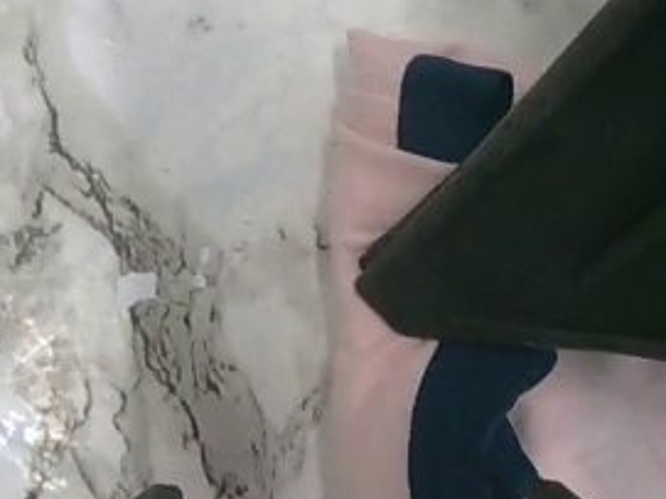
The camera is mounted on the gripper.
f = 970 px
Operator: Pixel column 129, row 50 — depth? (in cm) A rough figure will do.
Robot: 17 cm or so.
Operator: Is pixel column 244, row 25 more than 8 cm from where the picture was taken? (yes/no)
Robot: Yes.
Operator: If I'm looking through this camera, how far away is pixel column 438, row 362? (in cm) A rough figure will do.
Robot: Somewhere near 16 cm.
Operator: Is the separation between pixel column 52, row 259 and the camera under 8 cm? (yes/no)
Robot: No.
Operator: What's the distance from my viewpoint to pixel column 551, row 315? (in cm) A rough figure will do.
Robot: The camera is 14 cm from pixel column 551, row 315.
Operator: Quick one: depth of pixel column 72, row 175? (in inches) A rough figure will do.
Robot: The camera is 7 in from pixel column 72, row 175.
